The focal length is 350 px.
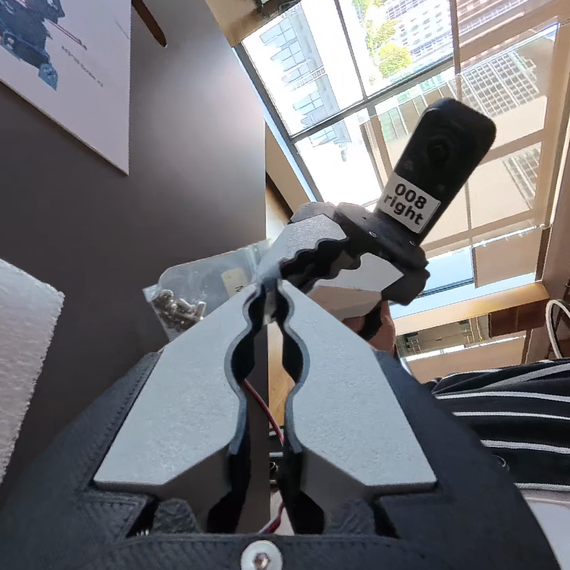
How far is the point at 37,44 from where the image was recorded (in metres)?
0.163

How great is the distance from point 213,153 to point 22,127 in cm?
17.0

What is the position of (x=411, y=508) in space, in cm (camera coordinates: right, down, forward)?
(2.1, 3.8, 5.8)

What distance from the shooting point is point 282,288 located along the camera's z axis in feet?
0.413

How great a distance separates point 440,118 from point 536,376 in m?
0.229

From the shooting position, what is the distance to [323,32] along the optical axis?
123.49 inches

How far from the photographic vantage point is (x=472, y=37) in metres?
3.157

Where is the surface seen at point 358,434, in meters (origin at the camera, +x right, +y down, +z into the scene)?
(0.015, 0.031, 0.071)

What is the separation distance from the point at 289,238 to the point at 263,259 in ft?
0.096

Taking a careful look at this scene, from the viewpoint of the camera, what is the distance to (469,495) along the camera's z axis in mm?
60

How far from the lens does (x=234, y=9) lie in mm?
2396

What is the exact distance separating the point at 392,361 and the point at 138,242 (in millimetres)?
142

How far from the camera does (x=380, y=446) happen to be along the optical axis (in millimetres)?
69

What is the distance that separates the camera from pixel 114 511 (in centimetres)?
5.6

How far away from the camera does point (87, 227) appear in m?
0.154

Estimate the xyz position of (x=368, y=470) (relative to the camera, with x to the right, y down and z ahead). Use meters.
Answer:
(0.016, 0.035, 0.064)
